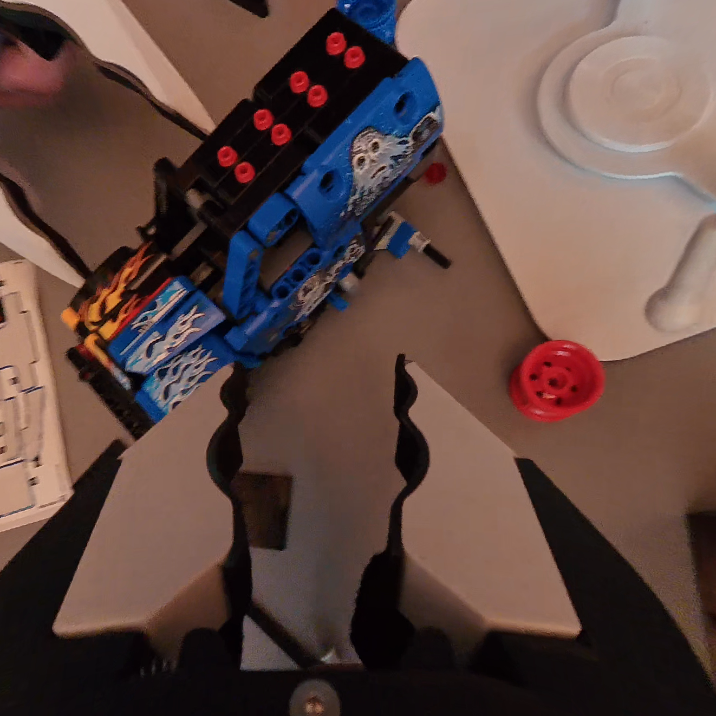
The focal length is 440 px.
<question>distance from camera to point (461, 605)?</question>
<answer>62 millimeters</answer>
<question>distance from camera to point (271, 29)?</question>
<answer>275 millimeters</answer>
<question>distance from camera to point (41, 481)?</question>
<answer>196 millimeters</answer>
